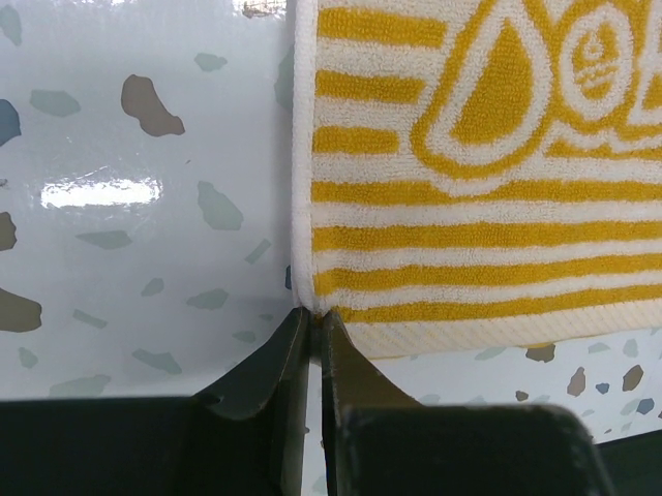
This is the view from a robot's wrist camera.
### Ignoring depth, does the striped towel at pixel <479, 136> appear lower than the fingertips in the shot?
No.

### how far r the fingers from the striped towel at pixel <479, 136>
The fingertips are 8.7 centimetres from the striped towel at pixel <479, 136>.

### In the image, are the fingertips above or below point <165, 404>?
The fingertips appear above point <165, 404> in the image.

